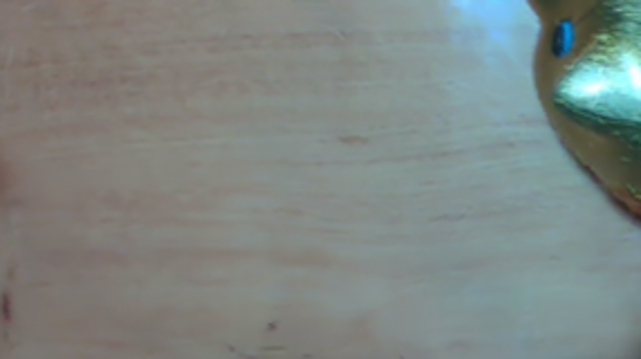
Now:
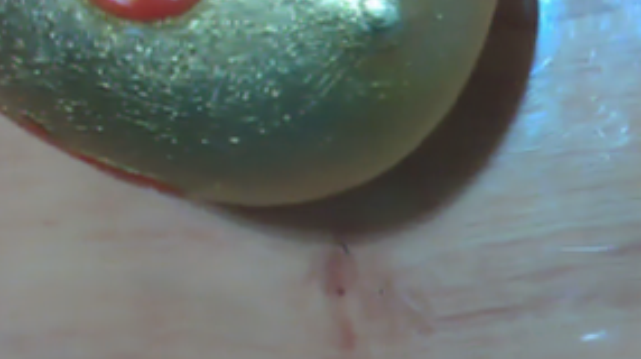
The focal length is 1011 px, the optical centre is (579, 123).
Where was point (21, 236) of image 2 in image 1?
[536, 266]
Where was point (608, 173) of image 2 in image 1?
out of view
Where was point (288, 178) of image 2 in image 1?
out of view
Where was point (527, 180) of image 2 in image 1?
out of view
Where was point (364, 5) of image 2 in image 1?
out of view
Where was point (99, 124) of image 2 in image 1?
out of view
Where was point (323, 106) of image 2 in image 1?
out of view
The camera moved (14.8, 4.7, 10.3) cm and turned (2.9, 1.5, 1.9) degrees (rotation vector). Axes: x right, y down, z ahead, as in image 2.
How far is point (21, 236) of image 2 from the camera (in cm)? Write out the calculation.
Same point in image 1: (536, 266)
Lens distortion: small
Corrected for the turn = (536, 266) rotated by (-2.9, -1.5, -1.9) degrees = (515, 321)
Shift in x = 515 − 21 = 494 px
Pixels from centre = 515 − 579 = -64 px
Depth = (focal length × move right − pixels from centre × move ahead) ÷ shift = (1011 × 14.8 − (-64) × 10.3) ÷ 494 = (14962.8 − (-659.2)) ÷ 494 = 15622 ÷ 494 = 31.6 cm
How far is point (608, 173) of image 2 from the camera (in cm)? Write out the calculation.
Same point in image 1: out of view, so can't triangulate
Depth by eye ≈ 31.4 cm
